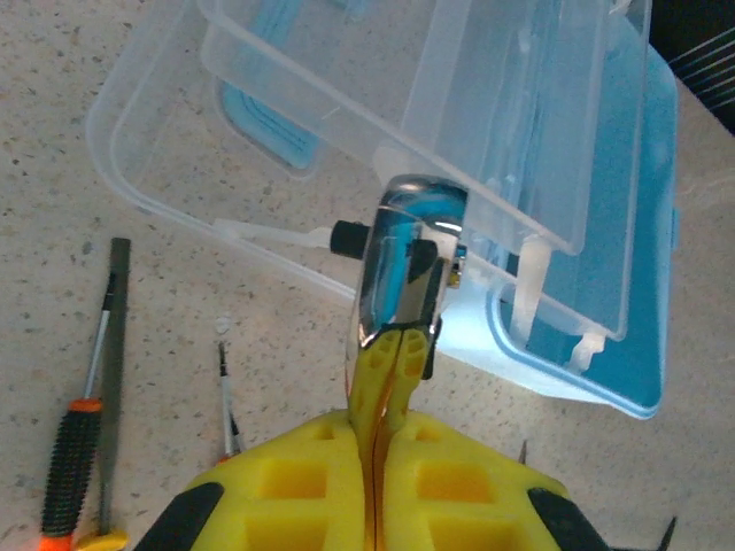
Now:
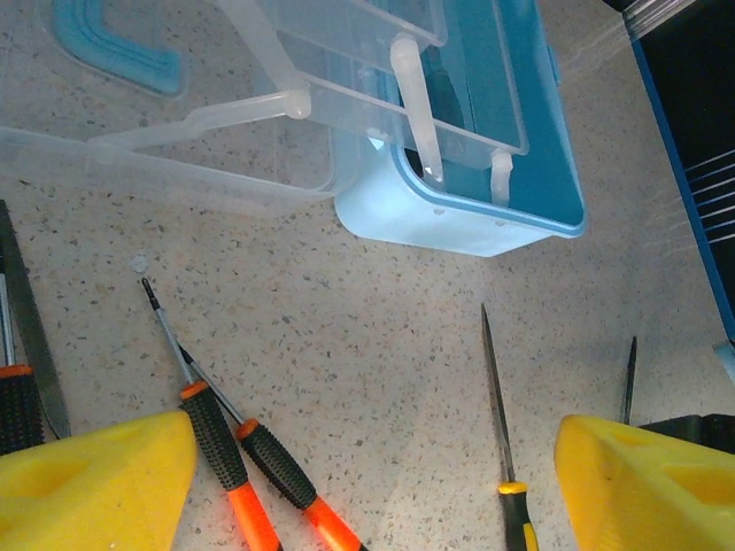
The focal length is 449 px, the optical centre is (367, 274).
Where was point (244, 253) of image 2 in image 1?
[316, 336]
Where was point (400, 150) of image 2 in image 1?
[495, 299]
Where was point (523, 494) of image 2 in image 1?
out of view
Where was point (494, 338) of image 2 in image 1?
hidden
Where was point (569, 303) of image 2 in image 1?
[613, 462]
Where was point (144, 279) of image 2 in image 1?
[221, 342]
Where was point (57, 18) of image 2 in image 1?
[228, 84]
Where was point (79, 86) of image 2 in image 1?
[225, 147]
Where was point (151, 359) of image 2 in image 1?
[202, 420]
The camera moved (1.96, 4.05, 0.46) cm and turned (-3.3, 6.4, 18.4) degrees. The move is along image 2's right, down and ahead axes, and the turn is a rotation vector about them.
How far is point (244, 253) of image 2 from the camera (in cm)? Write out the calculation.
In image 1: (316, 336)
Lens distortion: small
Corrected for the turn = (316, 336) rotated by (3.3, -6.4, -18.4) degrees = (284, 332)
Parallax in y = 332 − 253 = 79 px
Pixels from centre = 332 − 274 = 58 px
Depth = (focal length × move down − pixels from centre × move ahead) ÷ parallax = (449 × 4.05 − 58 × 0.46) ÷ 79 = (1818.45 − 26.68) ÷ 79 = 1791.77 ÷ 79 = 22.7 cm
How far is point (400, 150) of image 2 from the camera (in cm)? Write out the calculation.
In image 1: (495, 299)
Lens distortion: small
Corrected for the turn = (495, 299) rotated by (3.3, -6.4, -18.4) degrees = (440, 240)
Parallax in y = 240 − 150 = 90 px
Pixels from centre = 240 − 274 = -34 px
Depth = (focal length × move down − pixels from centre × move ahead) ÷ parallax = (449 × 4.05 − (-34) × 0.46) ÷ 90 = (1818.45 − (-15.64)) ÷ 90 = 1834.09 ÷ 90 = 20.4 cm
